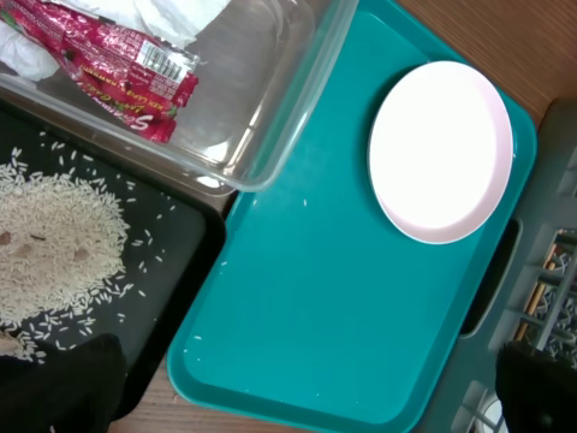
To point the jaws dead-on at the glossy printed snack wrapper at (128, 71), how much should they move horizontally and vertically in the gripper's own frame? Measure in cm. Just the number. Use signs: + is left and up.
12.9, 4.5
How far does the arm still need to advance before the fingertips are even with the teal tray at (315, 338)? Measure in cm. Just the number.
23.4
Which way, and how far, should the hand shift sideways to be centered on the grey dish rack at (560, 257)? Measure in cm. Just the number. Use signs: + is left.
-25.8
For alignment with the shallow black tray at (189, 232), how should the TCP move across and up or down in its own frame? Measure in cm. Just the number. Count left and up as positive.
10.7, -8.8
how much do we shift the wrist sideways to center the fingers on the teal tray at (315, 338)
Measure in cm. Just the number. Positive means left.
-0.2
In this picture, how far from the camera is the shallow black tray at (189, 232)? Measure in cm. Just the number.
33.8
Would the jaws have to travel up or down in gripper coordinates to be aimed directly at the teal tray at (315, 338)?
down
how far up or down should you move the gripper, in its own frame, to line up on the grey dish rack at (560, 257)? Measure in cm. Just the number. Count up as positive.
-14.3
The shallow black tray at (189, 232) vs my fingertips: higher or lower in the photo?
higher
